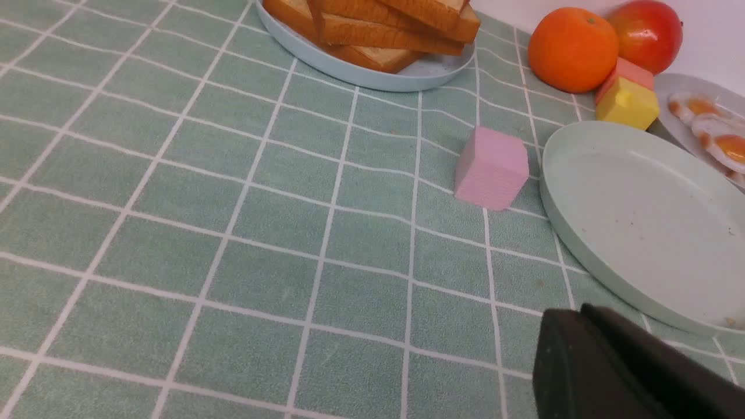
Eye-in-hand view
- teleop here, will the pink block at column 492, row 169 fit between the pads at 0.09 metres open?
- yes
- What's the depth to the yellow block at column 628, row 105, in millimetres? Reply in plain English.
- Seen from the camera, the yellow block at column 628, row 105 lies at a depth of 422 millimetres.
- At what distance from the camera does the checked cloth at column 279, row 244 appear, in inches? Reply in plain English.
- The checked cloth at column 279, row 244 lies at roughly 9.8 inches from the camera.
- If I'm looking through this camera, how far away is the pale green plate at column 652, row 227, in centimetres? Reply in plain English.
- In this image, the depth of the pale green plate at column 652, row 227 is roughly 36.1 centimetres.
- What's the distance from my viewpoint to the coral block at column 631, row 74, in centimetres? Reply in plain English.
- The depth of the coral block at column 631, row 74 is 45.3 centimetres.
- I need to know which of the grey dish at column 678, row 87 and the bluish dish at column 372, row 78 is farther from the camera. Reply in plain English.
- Seen from the camera, of the grey dish at column 678, row 87 and the bluish dish at column 372, row 78 the further one is the grey dish.
